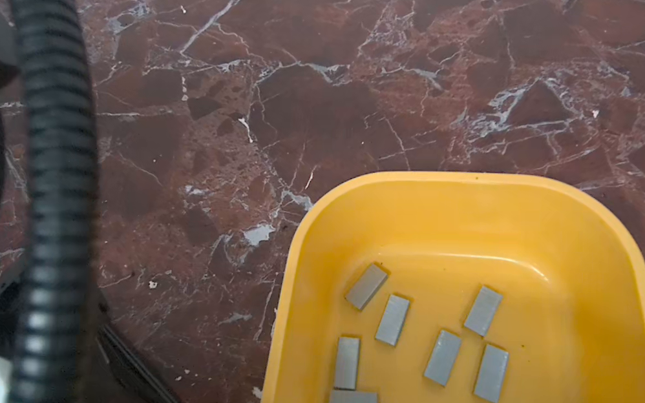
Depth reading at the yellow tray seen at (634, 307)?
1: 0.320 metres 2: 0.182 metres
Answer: 2
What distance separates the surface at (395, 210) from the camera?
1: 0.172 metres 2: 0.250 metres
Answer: 2
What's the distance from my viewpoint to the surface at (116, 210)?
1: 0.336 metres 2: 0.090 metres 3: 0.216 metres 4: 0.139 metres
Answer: 1
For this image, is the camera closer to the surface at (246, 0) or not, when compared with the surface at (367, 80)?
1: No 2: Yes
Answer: 1
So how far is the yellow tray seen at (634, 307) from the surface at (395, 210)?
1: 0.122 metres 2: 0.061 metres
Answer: 1
